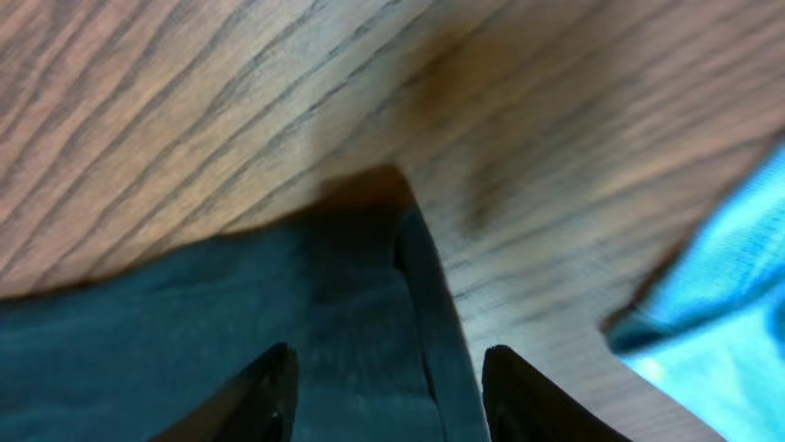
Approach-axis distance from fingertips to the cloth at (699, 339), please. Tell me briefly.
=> 0.7 inches in the pointing direction.
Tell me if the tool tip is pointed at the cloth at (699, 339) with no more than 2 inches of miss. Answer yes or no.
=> No
